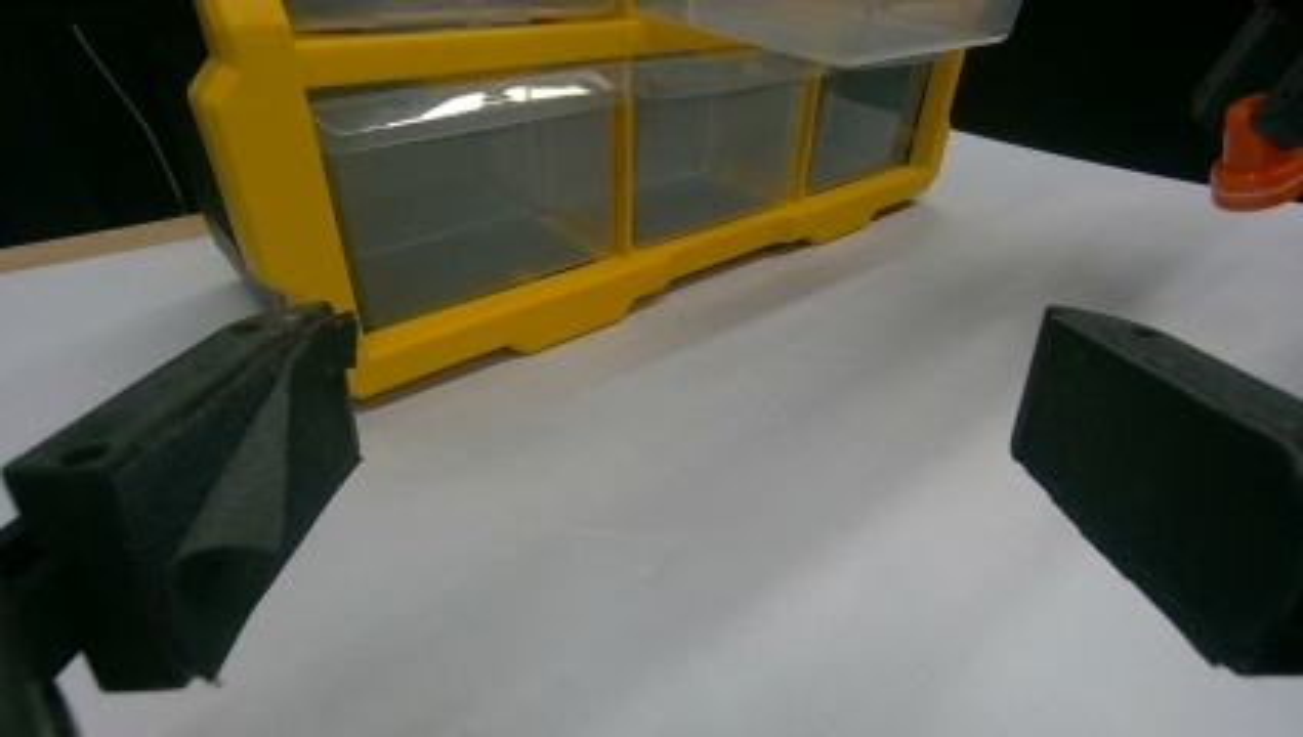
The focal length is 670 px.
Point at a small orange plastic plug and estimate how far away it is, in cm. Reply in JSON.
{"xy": [1255, 170], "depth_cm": 23.3}
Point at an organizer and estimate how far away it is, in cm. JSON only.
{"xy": [459, 179], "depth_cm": 22.5}
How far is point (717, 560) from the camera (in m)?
0.186
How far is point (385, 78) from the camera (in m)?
0.184
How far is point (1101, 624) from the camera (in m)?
0.172
